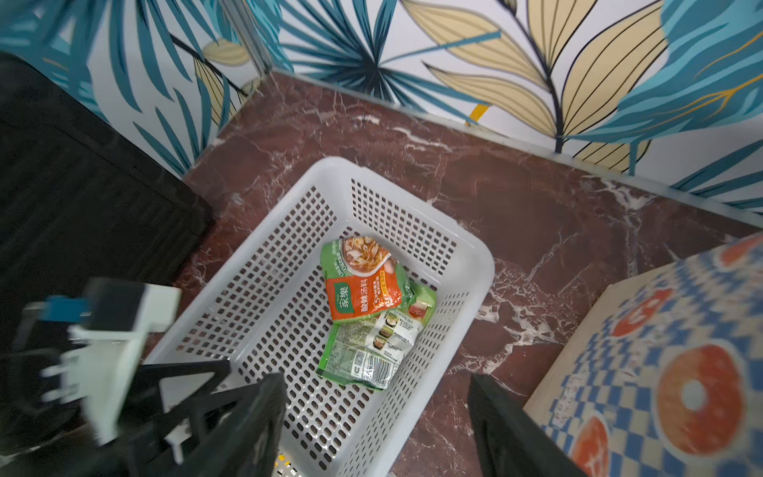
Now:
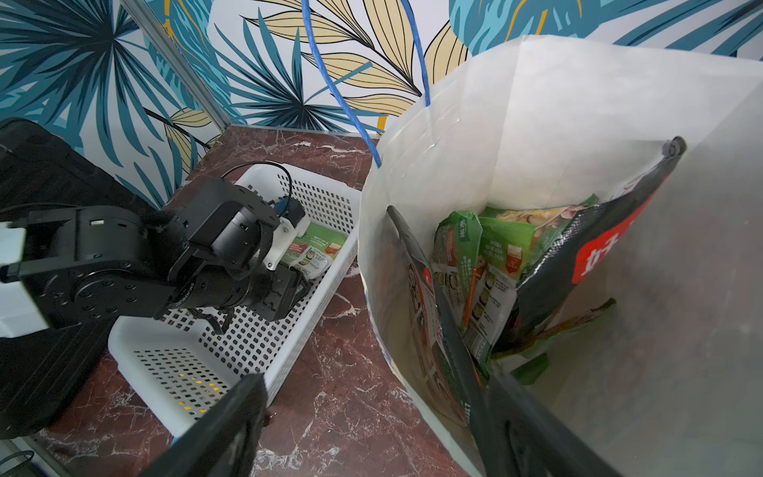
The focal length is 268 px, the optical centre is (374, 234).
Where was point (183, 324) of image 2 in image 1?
[220, 348]
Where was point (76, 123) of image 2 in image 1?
[83, 49]
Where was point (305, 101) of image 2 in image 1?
[382, 63]
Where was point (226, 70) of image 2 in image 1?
[283, 0]
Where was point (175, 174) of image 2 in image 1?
[202, 126]
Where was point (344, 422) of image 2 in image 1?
out of view
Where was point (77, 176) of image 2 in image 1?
[89, 148]
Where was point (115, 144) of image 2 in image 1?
[132, 81]
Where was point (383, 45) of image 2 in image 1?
[532, 13]
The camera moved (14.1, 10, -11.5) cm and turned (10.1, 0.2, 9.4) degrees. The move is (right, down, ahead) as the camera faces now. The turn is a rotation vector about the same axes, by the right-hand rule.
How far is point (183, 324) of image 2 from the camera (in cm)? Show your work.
Match in image 1: (220, 348)
Lens distortion: small, but non-square pixels can throw off triangulation
Depth by eye ≈ 45.1 cm
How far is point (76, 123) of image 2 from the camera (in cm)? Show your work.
Match in image 1: (83, 49)
Lens distortion: small, but non-square pixels can throw off triangulation
Depth by eye ≈ 54.3 cm
